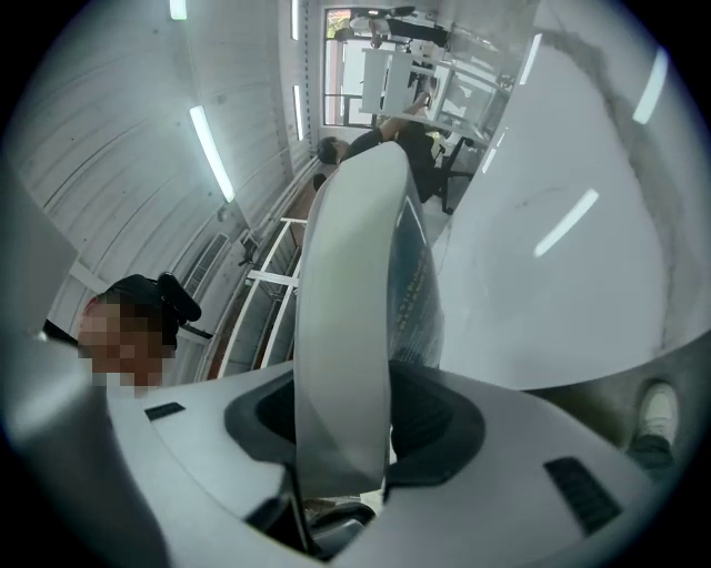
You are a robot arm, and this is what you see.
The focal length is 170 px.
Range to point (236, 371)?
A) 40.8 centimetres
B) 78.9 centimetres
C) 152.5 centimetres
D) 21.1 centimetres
C

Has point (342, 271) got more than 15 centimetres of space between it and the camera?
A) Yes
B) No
B

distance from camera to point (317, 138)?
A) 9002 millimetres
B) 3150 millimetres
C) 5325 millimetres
B

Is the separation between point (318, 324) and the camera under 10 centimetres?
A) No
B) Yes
B

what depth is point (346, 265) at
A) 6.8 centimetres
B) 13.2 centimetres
A

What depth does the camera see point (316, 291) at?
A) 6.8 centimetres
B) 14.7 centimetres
A

